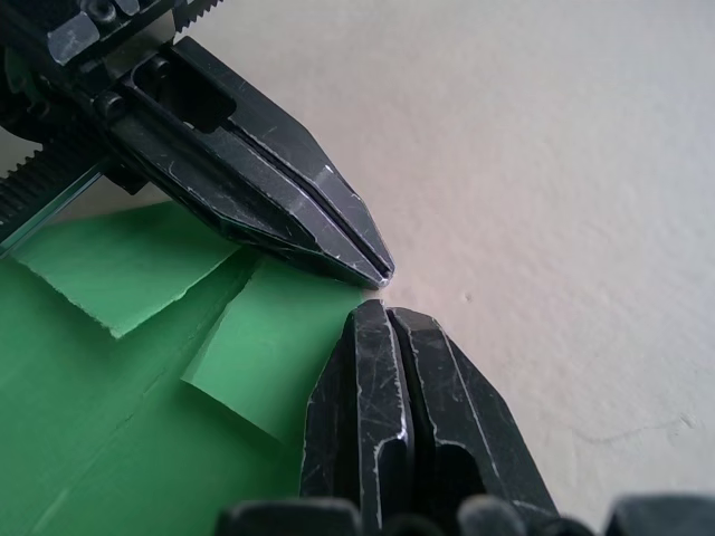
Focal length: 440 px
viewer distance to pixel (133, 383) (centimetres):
10.1
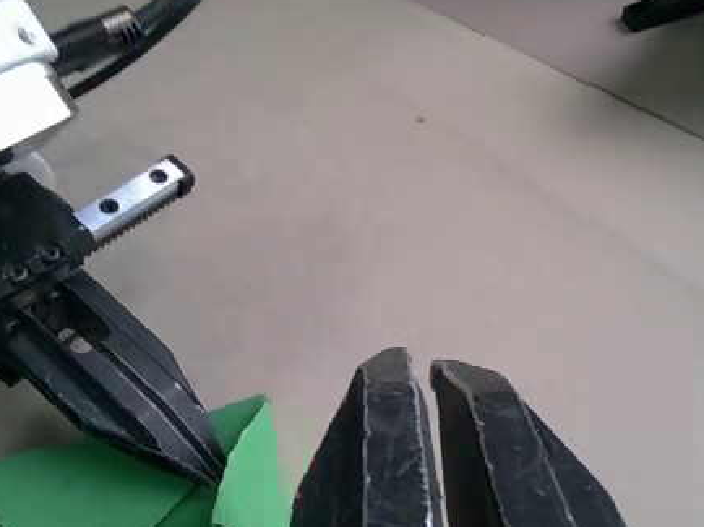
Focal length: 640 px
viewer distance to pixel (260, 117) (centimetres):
28.8
